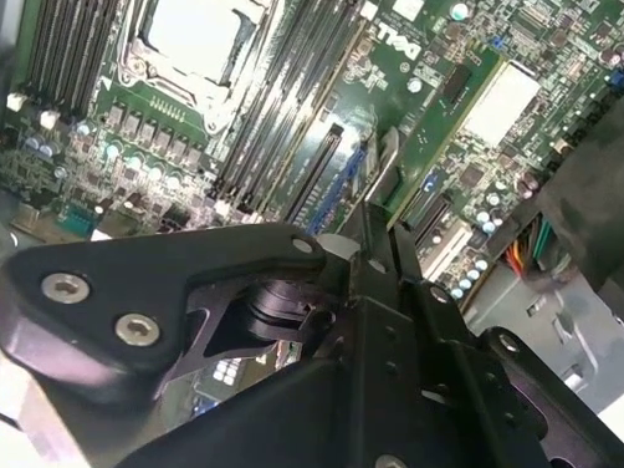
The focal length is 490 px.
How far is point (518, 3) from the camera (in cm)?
25.7
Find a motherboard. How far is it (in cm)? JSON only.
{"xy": [187, 96], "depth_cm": 28.9}
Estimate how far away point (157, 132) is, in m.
0.306
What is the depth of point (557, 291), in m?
0.272
